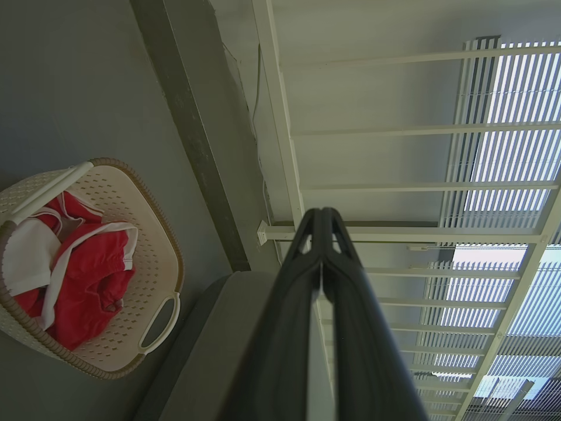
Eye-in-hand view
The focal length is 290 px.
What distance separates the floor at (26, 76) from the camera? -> 43.1 cm
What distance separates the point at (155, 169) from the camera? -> 69.6 cm
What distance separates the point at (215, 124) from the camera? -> 82.0 cm
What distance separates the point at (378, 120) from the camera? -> 99.2 cm
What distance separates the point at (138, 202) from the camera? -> 48.2 cm
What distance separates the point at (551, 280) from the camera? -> 112.1 cm
